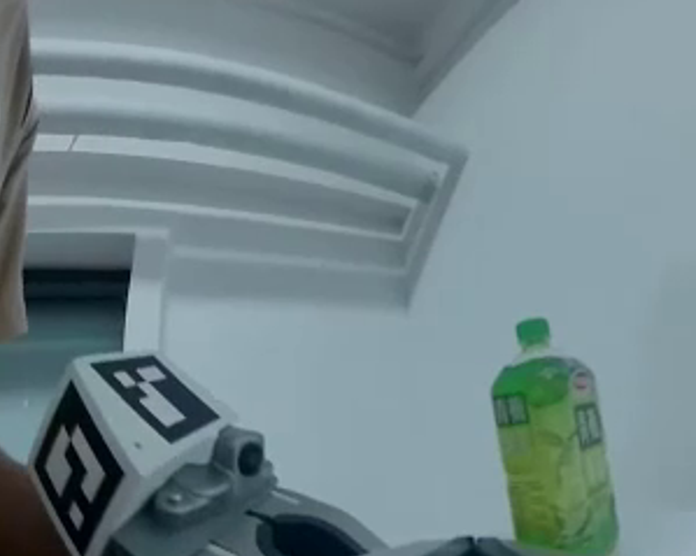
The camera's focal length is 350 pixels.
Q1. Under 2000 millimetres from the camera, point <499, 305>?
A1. yes

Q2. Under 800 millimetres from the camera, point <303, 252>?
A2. no

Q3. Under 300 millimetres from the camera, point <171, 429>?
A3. yes

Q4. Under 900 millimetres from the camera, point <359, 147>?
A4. no

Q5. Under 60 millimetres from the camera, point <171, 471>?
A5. no

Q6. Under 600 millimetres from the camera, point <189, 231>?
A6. no

